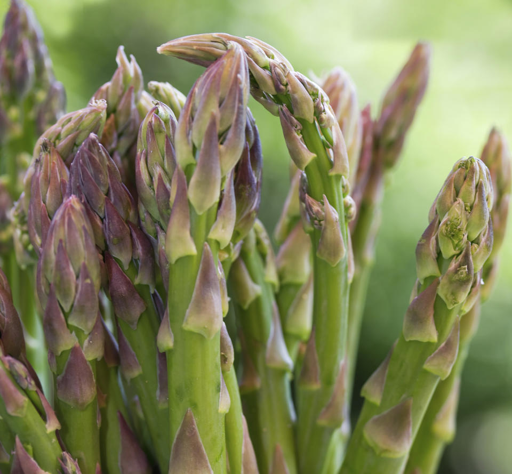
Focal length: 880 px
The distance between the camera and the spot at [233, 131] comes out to 20 cm.
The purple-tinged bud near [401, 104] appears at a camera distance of 28 cm.
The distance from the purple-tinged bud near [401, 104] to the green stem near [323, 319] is 9 cm.
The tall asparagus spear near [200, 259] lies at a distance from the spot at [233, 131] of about 3 cm.
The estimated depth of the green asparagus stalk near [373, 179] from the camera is 28 cm.
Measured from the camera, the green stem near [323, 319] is 23 cm away.
